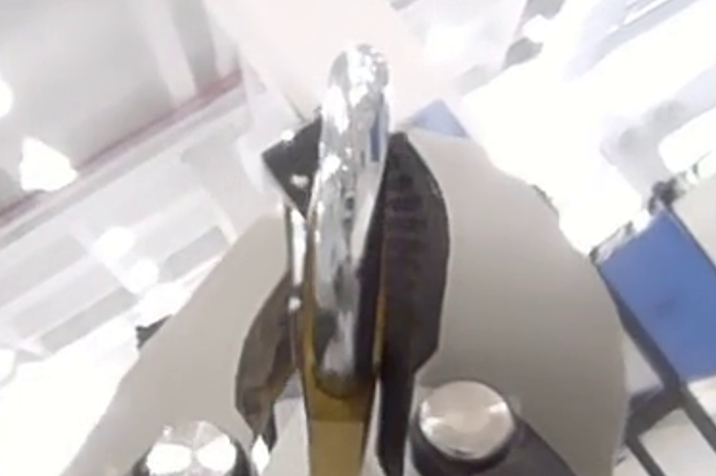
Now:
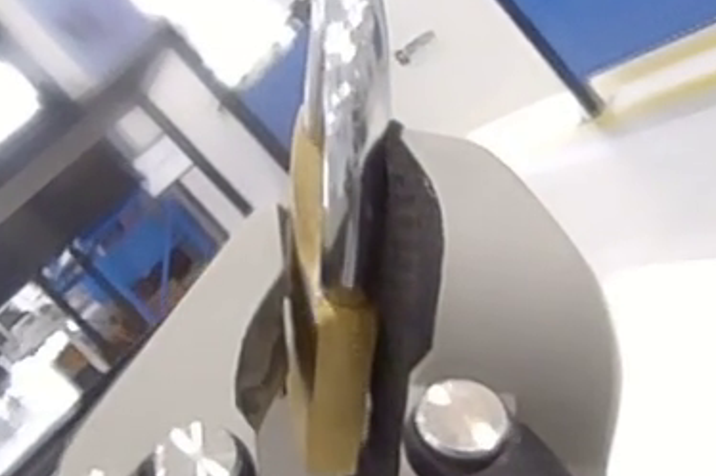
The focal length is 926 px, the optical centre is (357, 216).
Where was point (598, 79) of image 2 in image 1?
out of view
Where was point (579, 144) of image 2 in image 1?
out of view
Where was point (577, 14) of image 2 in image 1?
out of view
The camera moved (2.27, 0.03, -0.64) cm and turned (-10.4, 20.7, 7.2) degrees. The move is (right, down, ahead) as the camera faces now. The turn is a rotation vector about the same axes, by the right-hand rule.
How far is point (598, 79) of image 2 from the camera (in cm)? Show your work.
Same point in image 1: out of view, so can't triangulate
Estimated depth ≈ 346.8 cm
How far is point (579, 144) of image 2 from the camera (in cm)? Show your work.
Same point in image 1: out of view, so can't triangulate
Estimated depth ≈ 349.3 cm
